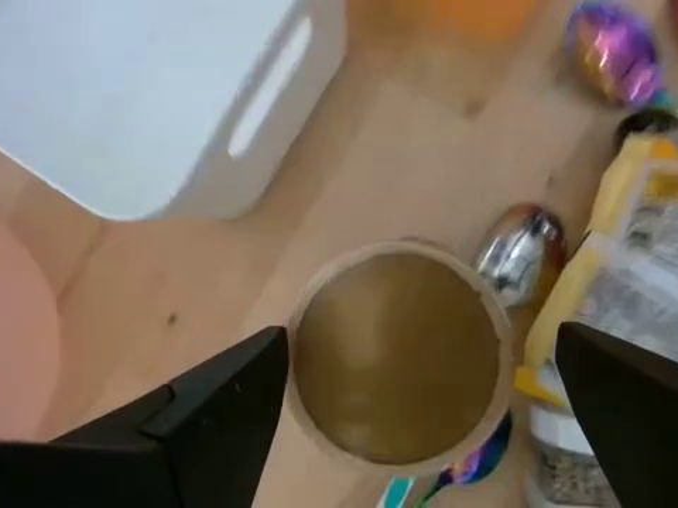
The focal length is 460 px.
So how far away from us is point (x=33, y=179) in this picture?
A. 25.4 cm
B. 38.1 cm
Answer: A.
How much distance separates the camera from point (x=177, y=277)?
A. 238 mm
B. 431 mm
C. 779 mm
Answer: A.
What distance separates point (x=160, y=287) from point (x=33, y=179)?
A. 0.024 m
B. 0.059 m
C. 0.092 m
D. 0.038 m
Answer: C.
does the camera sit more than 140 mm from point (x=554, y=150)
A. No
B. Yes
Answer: B.
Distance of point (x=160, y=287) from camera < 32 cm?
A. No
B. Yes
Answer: B.
